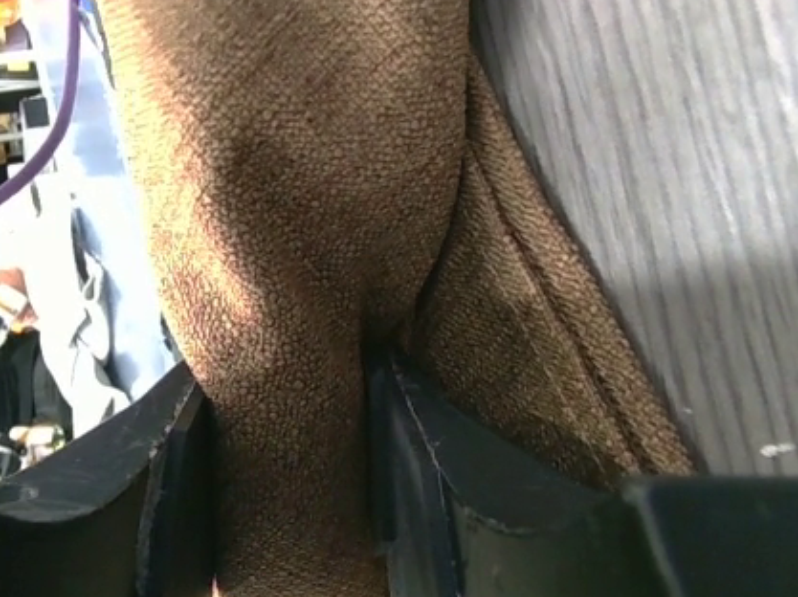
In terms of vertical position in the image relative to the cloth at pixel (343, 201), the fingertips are further down.
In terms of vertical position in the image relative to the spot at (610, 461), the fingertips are further up.
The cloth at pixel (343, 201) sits 4.7 centimetres from the gripper's fingertips.
